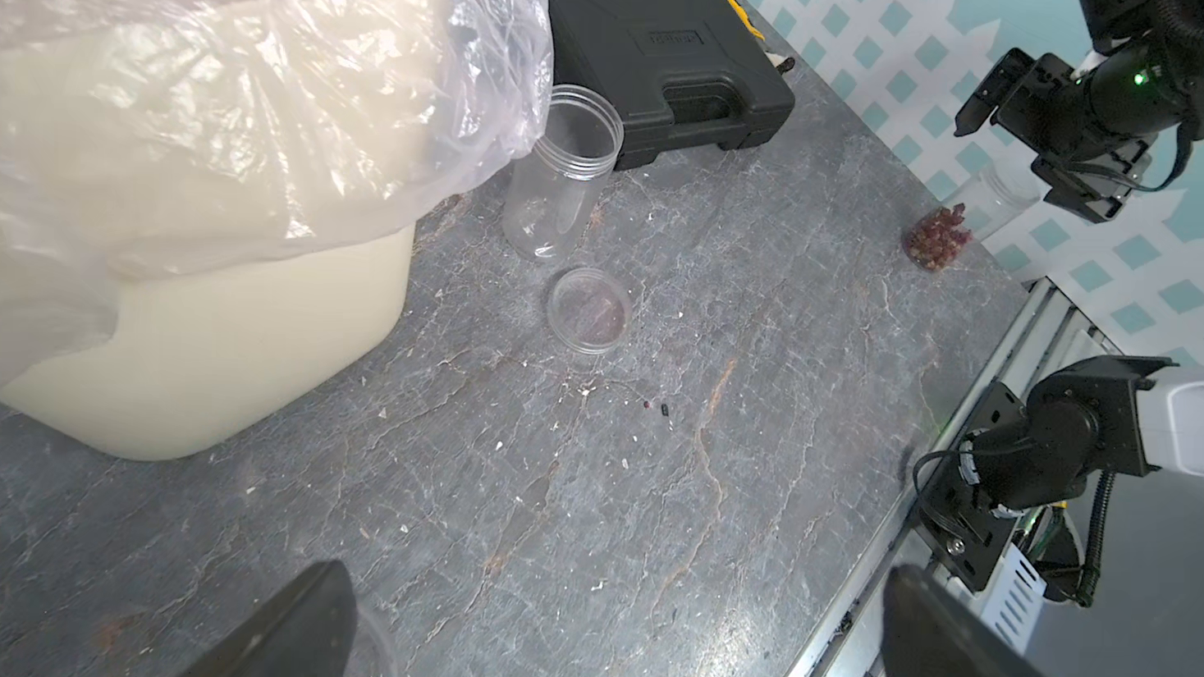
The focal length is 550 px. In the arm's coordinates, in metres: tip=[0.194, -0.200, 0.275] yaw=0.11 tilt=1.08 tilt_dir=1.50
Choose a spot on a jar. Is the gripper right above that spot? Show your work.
Jar: pixel (559, 177)
Spot straight below the gripper: (464, 648)
Gap right in the image ≈ 0.016 m
Gap up in the image ≈ 0.244 m
Image right, in the arm's axes = (cos(yaw), sin(yaw)) = (cos(0.11), sin(0.11)) = (0.994, 0.110)
Image up, in the arm's axes = (-sin(yaw), cos(yaw)) = (-0.110, 0.994)
Move = gap right × image right + gap up × image up = 0.016 × (0.994, 0.110) + 0.244 × (-0.110, 0.994) = (-0.011, 0.244) m
Target = tip + move = (0.194, -0.200) + (-0.011, 0.244) = (0.183, 0.044) m
Length of the move = √((-0.011)² + 0.244²) = 0.244 m
Lined up (within 0.02 m)? 0.244 ≥ 0.02, so no
